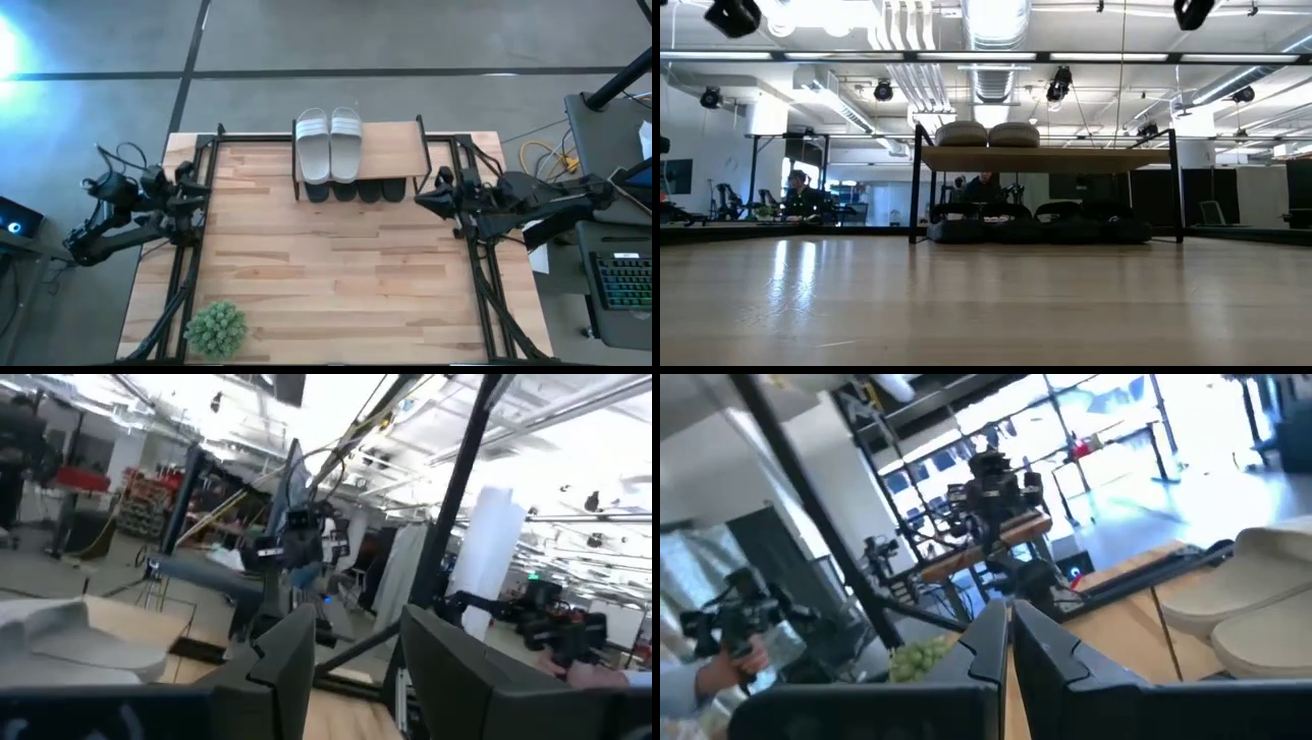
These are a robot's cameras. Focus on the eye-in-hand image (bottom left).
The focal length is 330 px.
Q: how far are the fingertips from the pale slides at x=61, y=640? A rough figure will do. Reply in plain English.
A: Distance from the fingertips to the pale slides at x=61, y=640: 424 mm.
